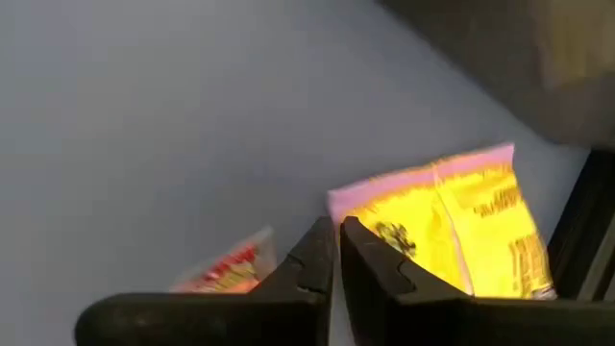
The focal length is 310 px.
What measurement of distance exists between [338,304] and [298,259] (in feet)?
0.17

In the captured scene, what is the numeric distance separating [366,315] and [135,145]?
8.3 cm

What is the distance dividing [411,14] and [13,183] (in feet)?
0.45

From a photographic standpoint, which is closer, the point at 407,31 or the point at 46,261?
the point at 46,261

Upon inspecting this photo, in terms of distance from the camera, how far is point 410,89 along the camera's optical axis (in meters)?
0.12

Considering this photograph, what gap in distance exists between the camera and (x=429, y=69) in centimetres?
11.9

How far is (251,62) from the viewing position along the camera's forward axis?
0.340ft

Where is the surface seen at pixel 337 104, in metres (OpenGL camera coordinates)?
(0.010, 0.025, -0.111)

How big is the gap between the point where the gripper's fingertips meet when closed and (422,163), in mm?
41

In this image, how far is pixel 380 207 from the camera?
106 millimetres

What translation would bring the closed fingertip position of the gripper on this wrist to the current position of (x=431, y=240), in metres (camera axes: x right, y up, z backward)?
(0.033, -0.005, -0.001)

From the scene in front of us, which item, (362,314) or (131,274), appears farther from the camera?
(131,274)

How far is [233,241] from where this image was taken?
0.10 metres

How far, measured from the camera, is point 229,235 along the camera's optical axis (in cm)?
10.4

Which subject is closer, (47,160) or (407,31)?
(47,160)

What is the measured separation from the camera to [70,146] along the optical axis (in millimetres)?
92

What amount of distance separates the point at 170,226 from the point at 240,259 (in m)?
0.03

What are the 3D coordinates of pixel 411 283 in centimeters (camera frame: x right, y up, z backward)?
(2.0, -2.1, -6.2)

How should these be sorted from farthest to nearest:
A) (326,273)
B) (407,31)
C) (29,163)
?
(407,31), (29,163), (326,273)

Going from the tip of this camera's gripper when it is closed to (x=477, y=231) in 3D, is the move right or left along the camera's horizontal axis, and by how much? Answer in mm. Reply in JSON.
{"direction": "right", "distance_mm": 52}

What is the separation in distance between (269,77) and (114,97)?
48 millimetres

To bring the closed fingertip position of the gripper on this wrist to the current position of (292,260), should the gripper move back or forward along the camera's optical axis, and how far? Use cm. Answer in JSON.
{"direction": "back", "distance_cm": 3.8}

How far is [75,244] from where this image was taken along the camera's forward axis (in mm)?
93

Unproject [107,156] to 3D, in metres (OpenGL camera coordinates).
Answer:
(-0.062, 0.006, -0.095)

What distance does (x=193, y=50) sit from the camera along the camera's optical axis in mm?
99

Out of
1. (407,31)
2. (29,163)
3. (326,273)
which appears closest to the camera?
(326,273)

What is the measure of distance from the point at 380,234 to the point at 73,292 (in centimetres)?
9.7
